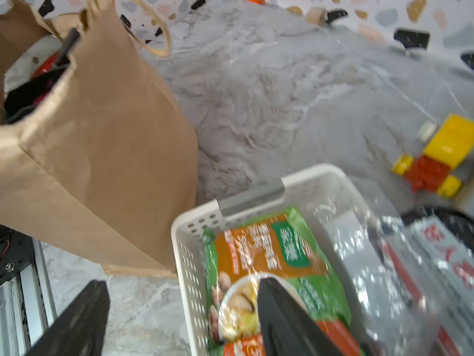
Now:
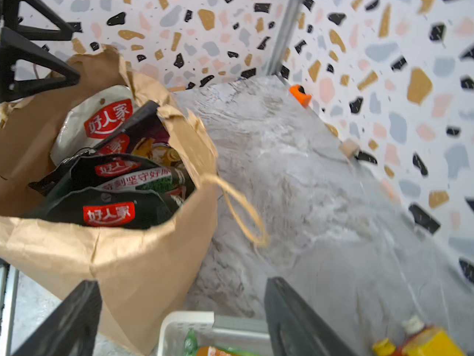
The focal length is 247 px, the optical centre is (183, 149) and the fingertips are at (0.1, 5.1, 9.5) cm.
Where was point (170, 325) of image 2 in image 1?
[180, 229]
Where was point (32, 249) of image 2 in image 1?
out of view
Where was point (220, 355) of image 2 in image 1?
[236, 233]
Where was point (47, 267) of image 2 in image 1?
out of view
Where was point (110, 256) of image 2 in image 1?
[34, 125]
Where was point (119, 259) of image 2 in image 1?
[41, 123]
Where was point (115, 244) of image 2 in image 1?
[35, 115]
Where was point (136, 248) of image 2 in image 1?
[52, 105]
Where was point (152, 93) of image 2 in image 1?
[71, 24]
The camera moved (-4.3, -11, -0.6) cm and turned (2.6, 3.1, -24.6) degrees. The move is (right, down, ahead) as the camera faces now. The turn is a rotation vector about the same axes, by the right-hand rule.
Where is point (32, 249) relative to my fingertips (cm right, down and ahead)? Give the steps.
Same point in image 1: out of view, so can't triangulate
Estimated depth ~ 16.2 cm
Right of the camera ~ -9.9 cm
Down from the camera ~ 6.1 cm
From the fingertips = (right, down, depth) - fingertips = (-9.9, 6.1, 16.2) - (0.1, 5.1, 9.5) = (-10.0, 1.0, 6.7) cm
Would closing now pinch that exact spot? no
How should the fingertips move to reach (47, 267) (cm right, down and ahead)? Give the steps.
Same point in image 1: out of view, so can't triangulate
Estimated depth ~ 16.7 cm
Right of the camera ~ -9.2 cm
Down from the camera ~ 7.4 cm
From the fingertips = (right, down, depth) - fingertips = (-9.2, 7.4, 16.7) - (0.1, 5.1, 9.5) = (-9.3, 2.3, 7.2) cm
Would closing now pinch that exact spot? no
